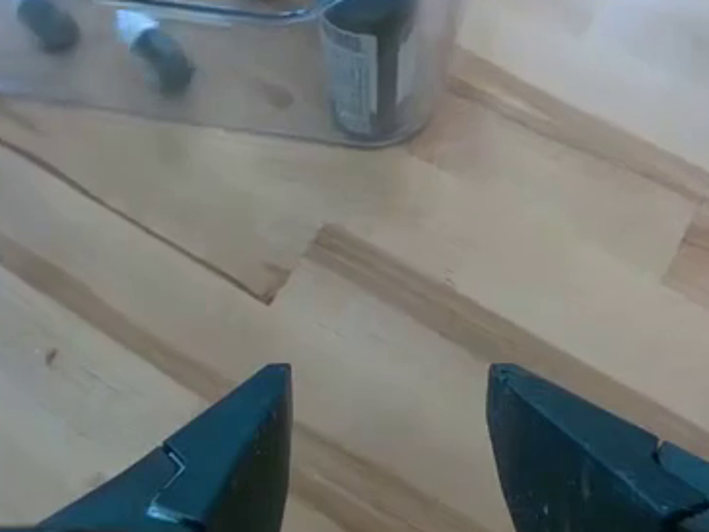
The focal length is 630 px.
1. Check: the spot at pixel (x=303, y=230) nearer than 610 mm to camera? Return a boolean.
True
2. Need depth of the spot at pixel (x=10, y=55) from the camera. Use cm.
About 29.8 cm
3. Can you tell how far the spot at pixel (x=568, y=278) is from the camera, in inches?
About 10.0 in
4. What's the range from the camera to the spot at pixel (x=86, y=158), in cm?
About 27.9 cm
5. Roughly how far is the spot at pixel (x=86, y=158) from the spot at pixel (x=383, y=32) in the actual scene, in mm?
About 148 mm
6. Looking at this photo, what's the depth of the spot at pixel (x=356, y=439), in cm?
About 23.5 cm
